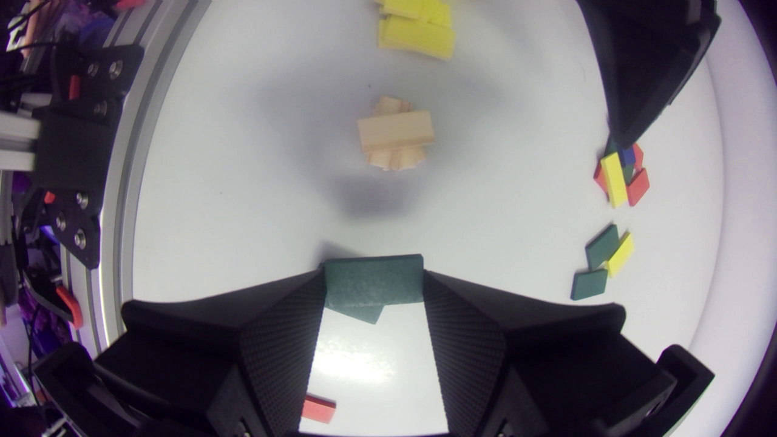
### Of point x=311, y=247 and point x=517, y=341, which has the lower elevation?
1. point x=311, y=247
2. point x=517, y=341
1

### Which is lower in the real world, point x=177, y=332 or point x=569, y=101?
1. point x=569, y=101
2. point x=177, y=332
1

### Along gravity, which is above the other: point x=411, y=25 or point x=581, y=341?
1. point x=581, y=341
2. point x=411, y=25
1

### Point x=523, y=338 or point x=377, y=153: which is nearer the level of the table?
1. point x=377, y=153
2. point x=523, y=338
1

